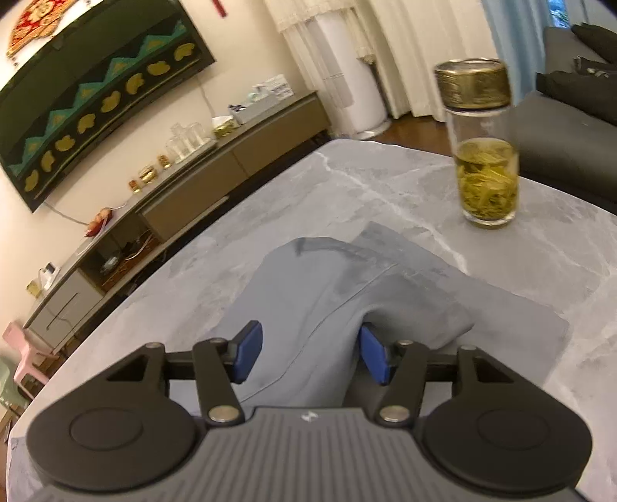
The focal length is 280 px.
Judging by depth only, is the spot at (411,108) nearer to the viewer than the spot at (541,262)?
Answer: no
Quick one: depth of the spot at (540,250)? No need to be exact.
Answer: ~21 centimetres
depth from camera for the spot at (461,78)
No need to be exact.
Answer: ~17 centimetres
